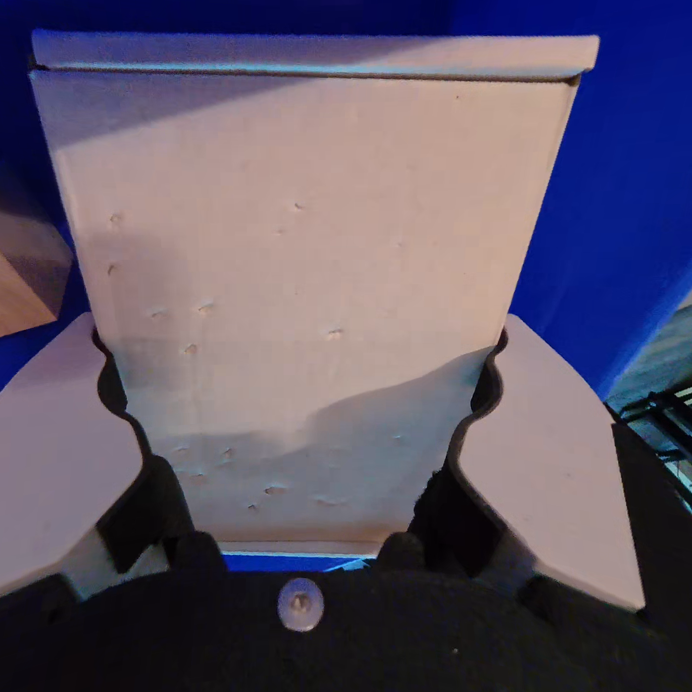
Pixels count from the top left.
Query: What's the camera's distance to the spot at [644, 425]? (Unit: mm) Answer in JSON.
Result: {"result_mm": 2917}
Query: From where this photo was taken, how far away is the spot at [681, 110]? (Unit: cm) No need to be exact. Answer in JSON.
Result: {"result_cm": 9}
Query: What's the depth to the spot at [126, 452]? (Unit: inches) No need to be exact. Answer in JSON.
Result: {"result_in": 3}
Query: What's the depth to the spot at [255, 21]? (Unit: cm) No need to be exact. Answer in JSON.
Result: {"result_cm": 11}
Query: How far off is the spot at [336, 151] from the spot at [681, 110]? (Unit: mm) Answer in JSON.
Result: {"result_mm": 73}
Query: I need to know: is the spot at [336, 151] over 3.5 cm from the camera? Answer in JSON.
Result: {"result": true}
